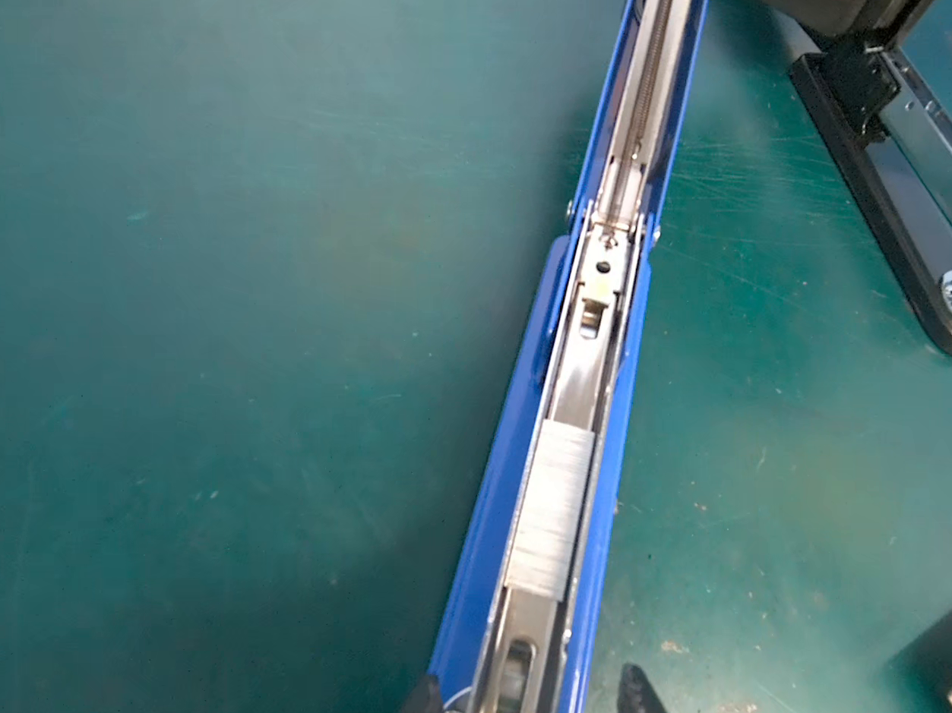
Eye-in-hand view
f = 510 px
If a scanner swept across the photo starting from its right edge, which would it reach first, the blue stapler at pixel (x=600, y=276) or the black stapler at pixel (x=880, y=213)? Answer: The black stapler
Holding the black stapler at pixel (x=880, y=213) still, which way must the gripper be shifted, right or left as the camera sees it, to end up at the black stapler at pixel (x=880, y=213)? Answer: Right
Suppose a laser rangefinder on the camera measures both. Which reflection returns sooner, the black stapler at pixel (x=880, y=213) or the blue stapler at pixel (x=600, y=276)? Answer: The blue stapler
